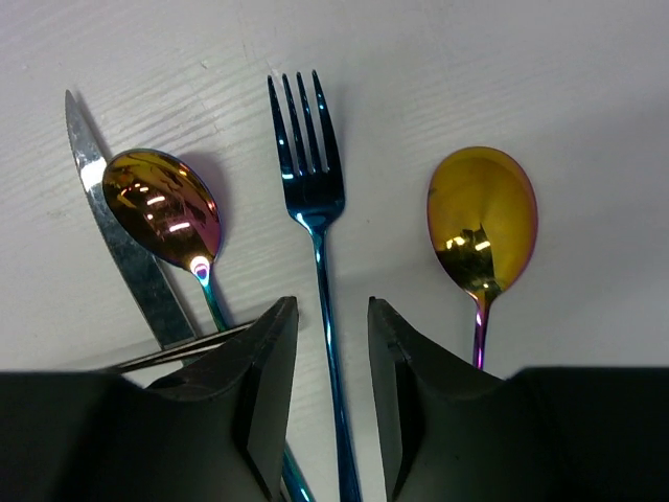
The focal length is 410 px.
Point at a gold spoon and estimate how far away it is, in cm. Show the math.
Pixel: (482, 203)
Opposite edges: (444, 268), (536, 237)
Span in the image = √((536 - 444)² + (268 - 237)²) = 97 px
Real span ≈ 3.4 cm
Depth = focal length · real span / span in the image = 410 · 3.4 / 97 = 14.4 cm
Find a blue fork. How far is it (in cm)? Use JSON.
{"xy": [312, 187], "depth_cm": 15.9}
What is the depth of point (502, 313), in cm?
16.9
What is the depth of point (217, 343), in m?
0.097
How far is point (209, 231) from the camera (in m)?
0.157
